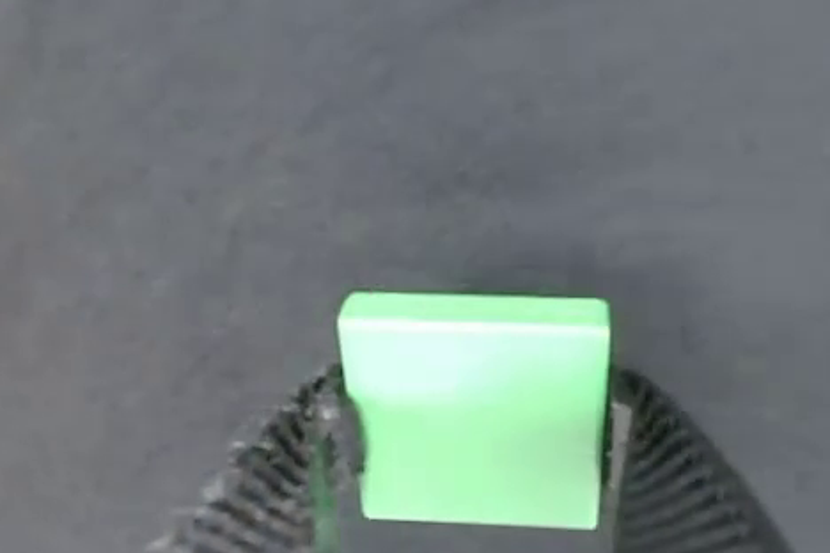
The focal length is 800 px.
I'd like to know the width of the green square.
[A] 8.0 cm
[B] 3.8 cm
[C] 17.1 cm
B
